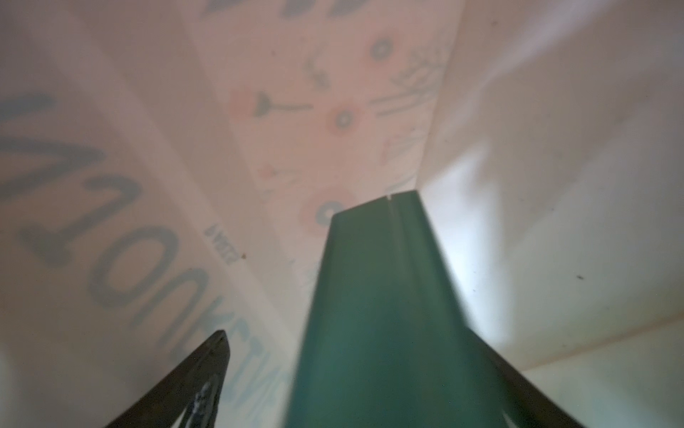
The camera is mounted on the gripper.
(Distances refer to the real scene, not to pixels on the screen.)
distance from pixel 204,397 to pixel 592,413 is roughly 20 cm
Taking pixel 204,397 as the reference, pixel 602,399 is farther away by 5 cm.
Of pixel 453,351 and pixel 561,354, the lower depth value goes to pixel 453,351.
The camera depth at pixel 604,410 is 13 cm.
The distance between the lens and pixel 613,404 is 12 cm.
